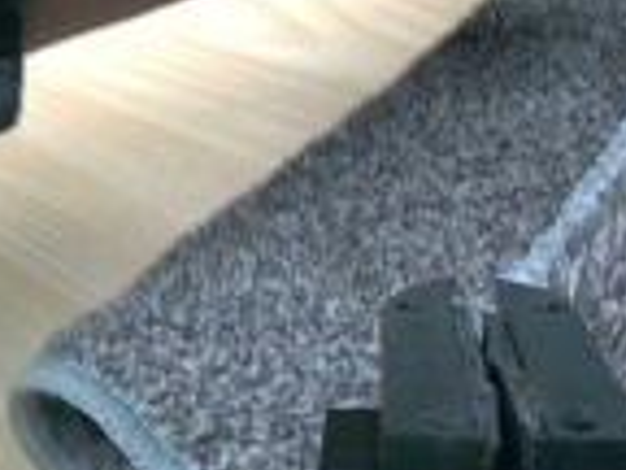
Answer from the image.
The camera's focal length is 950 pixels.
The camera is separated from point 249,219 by 19.8 cm.
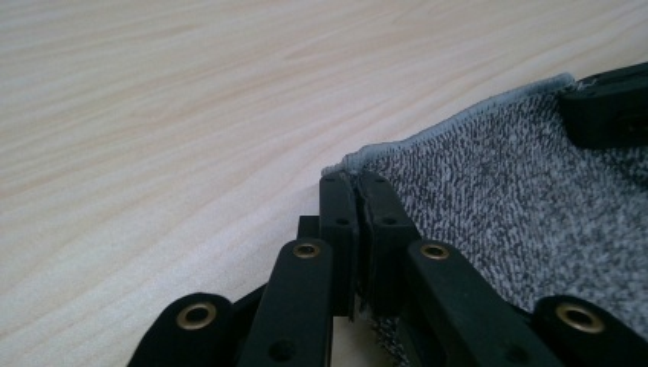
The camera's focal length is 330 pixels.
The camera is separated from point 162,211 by 13.3 cm.
